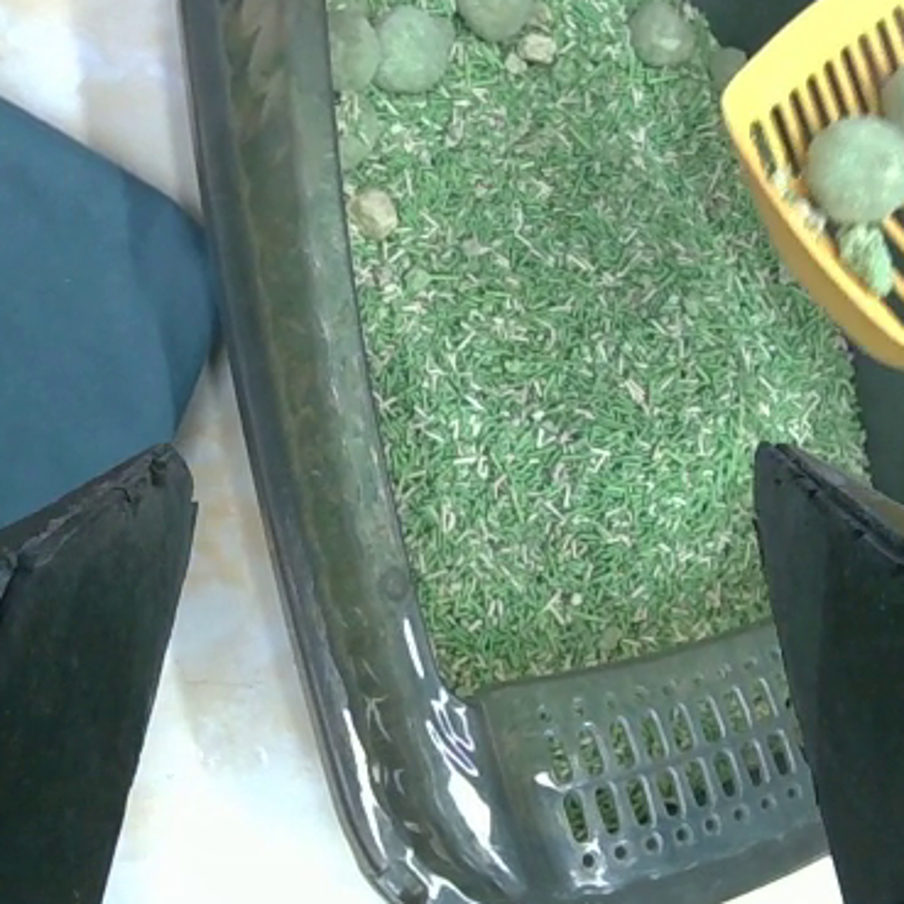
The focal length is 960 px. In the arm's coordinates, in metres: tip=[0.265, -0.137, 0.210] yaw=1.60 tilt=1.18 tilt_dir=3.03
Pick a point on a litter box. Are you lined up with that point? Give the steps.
Litter box: at (621, 797)
Going straight down, the gripper lands at: (351, 534)
Gap right in the picture ~ 0.081 m
Gap up in the picture ~ -0.069 m
Picture right, in the arm's axes = (cos(yaw), sin(yaw)) = (cos(1.60), sin(1.60)) = (-0.029, 1.000)
Picture up, in the arm's axes = (-sin(yaw), cos(yaw)) = (-1.000, -0.029)
Move = gap right * picture right + gap up * picture up = 0.081 * (-0.029, 1.000) + (-0.069) * (-1.000, -0.029) = (0.067, 0.083) m
New position = tip + move = (0.265, -0.137) + (0.067, 0.083) = (0.332, -0.054) m
Distance to move = sqrt(0.067**2 + 0.083**2) = 0.107 m
Lined up (within 0.02 m)? 0.107 >= 0.02, so no
